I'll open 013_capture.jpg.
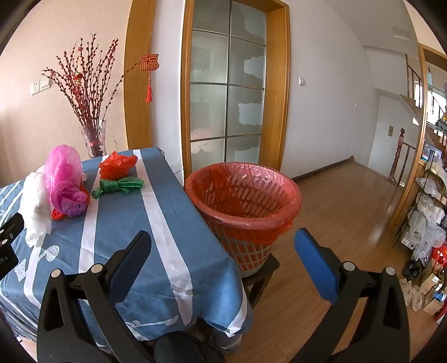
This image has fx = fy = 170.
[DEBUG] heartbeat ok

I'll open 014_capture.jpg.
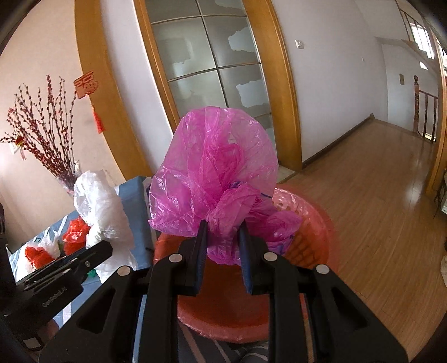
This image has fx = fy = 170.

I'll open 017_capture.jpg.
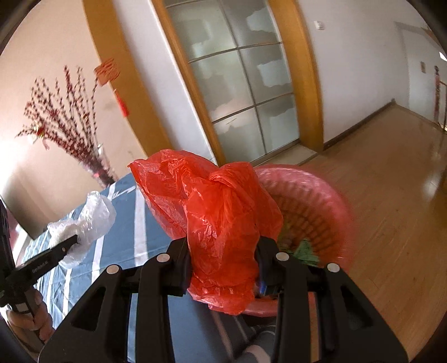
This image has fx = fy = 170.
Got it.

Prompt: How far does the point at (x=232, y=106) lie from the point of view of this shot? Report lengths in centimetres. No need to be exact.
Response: 126 centimeters from the camera.

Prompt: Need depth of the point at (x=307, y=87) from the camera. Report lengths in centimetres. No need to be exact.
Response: Around 116 centimeters.

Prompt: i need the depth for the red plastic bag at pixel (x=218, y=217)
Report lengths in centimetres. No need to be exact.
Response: Looks like 9 centimeters.

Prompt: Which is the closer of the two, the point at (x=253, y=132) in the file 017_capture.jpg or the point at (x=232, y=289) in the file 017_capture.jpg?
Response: The point at (x=232, y=289) in the file 017_capture.jpg sits closer.

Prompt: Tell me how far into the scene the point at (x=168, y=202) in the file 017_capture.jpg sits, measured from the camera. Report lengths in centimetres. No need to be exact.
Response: 11 centimeters from the camera.

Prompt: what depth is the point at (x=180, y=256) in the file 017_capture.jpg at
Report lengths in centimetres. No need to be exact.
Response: Its depth is about 8 centimeters.

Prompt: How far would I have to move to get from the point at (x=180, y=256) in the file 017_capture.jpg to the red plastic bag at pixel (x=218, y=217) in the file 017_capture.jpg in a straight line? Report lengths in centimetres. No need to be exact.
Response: It's about 3 centimeters.

